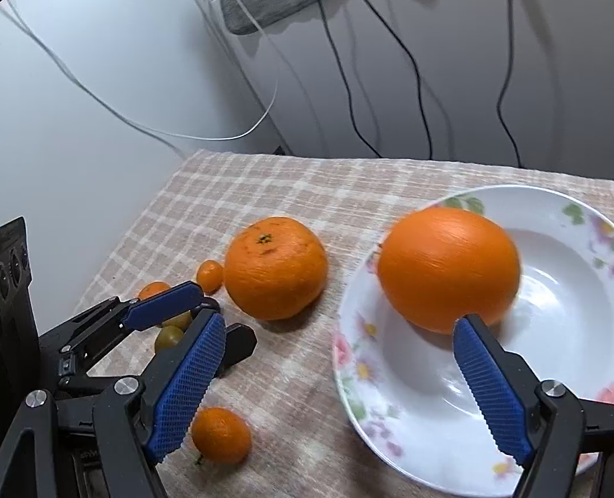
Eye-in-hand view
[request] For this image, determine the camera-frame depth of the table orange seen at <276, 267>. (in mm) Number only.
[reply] 215
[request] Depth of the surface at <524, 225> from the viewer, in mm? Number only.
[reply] 182
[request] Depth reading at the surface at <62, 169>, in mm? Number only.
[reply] 369
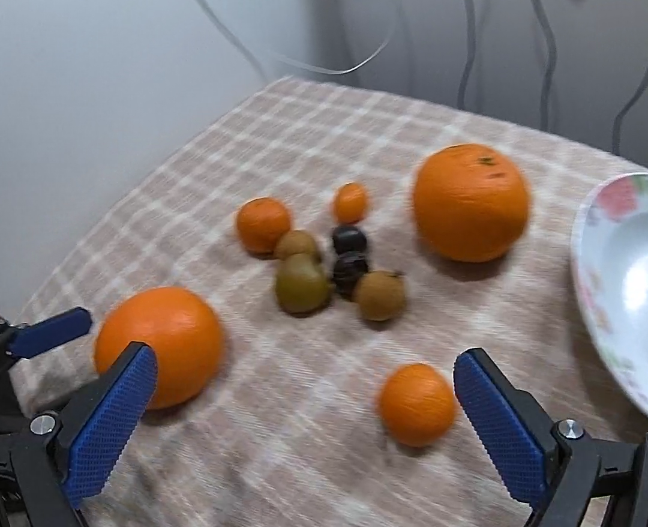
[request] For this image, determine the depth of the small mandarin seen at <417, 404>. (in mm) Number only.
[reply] 139
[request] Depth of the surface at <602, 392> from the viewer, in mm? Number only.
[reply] 144
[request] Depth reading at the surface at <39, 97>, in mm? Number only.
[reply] 241
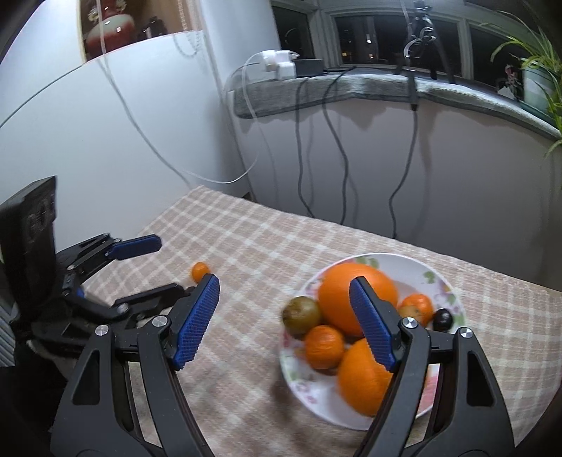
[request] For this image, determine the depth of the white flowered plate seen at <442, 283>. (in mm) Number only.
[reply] 171
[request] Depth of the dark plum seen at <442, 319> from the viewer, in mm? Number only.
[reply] 138
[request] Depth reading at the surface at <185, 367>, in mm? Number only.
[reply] 182
